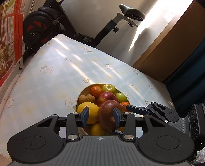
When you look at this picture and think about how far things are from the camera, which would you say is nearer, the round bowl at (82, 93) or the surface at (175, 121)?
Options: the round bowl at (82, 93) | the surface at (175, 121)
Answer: the surface at (175, 121)
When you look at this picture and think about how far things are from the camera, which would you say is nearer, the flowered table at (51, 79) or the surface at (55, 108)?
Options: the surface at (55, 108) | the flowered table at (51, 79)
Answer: the surface at (55, 108)
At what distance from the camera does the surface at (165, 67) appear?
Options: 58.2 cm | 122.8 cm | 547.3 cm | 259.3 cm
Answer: 58.2 cm
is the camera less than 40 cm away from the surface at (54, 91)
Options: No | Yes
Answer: Yes
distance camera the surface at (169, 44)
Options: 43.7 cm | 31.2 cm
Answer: 43.7 cm
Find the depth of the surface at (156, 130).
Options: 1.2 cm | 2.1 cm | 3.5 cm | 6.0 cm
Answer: 6.0 cm
